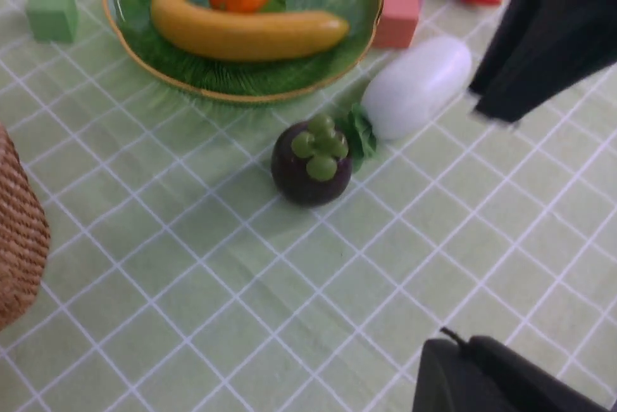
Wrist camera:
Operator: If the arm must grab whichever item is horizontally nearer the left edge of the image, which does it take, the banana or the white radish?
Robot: The banana.
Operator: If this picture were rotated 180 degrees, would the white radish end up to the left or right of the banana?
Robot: Left.
